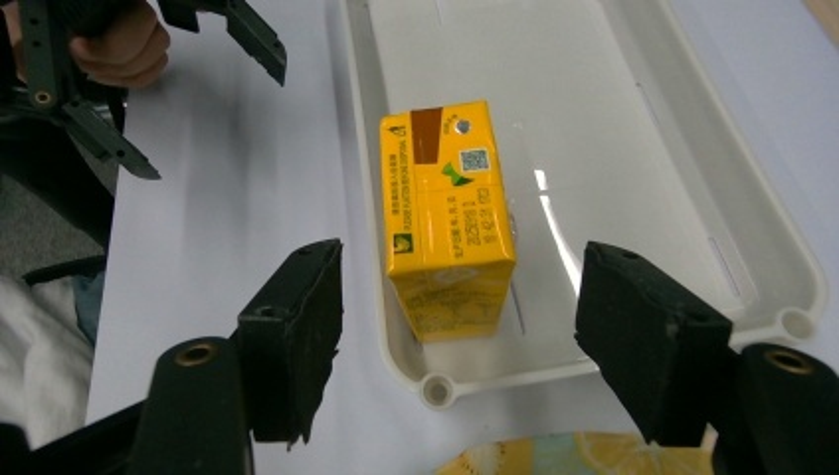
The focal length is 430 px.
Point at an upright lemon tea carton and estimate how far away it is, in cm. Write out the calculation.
Position in the image: (448, 212)
Edge pixels: (384, 232), (510, 214)
Size in pixels = √((510 − 384)² + (232 − 214)²) = 127 px
True size ≈ 4.1 cm
Depth = focal length × true size ÷ size in pixels = 430 × 4.1 ÷ 127 = 13.9 cm
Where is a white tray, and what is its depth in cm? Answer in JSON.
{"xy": [782, 268], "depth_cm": 21.1}
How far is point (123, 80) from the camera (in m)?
0.273
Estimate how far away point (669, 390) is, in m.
0.070
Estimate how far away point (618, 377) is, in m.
0.084
